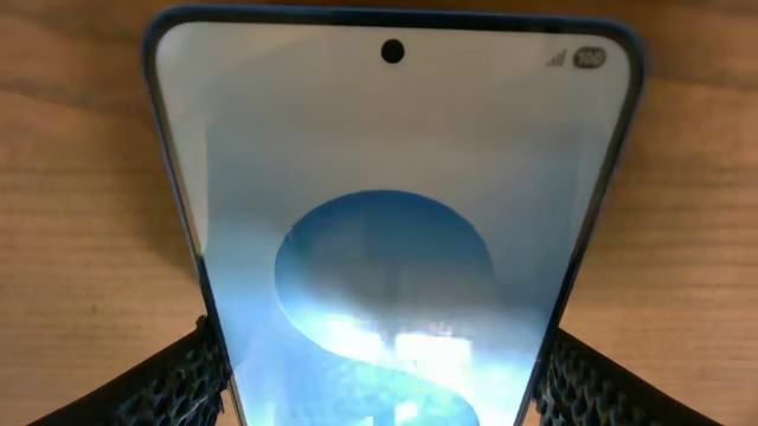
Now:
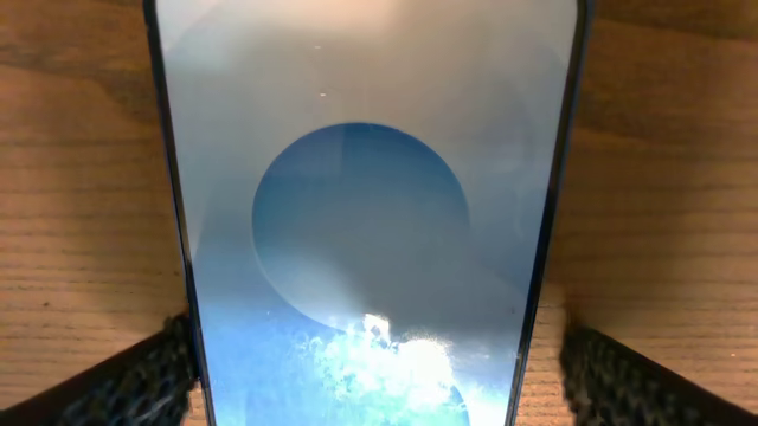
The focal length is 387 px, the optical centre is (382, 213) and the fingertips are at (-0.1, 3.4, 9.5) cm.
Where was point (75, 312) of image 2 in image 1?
[120, 316]
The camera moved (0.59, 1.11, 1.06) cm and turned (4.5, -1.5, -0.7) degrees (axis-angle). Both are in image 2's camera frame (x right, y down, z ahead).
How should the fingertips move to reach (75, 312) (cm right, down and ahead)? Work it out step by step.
Match in image 1: (120, 316)
Lens distortion: small
Corrected for the turn = (120, 316) rotated by (-4.5, 1.5, 0.7) degrees = (127, 344)
Parallax in x = 127 − 75 = 52 px
Pixels from centre = 127 − 382 = -255 px
Depth = (focal length × move right − pixels from centre × move ahead) ÷ parallax = (387 × 0.59 − (-255) × 1.06) ÷ 52 = (228.33 − (-270.3)) ÷ 52 = 498.63 ÷ 52 = 9.6 cm
Right of the camera = (x − centre x) × depth ÷ focal length = (75 − 382) × 9.6 ÷ 387 = -7.6 cm
Down from the camera = (y − centre y) × depth ÷ focal length = (312 − 213) × 9.6 ÷ 387 = 2.5 cm
From the fingertips = (right, down, depth) − fingertips = (-7.6, 2.5, 9.6) − (-0.1, 3.4, 9.5) = (-7.5, -0.9, 0.1) cm
Would closing now pinch that exact spot? no
